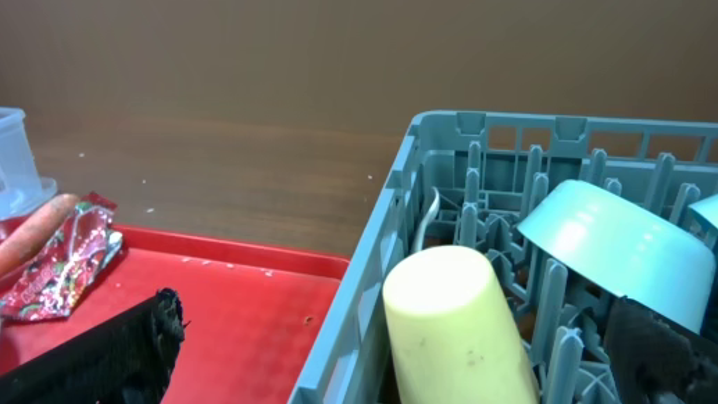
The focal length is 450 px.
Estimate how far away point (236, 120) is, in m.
0.727
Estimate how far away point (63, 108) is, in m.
0.810
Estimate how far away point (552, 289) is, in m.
0.256
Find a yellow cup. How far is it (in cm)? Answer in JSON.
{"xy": [457, 349], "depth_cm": 20.5}
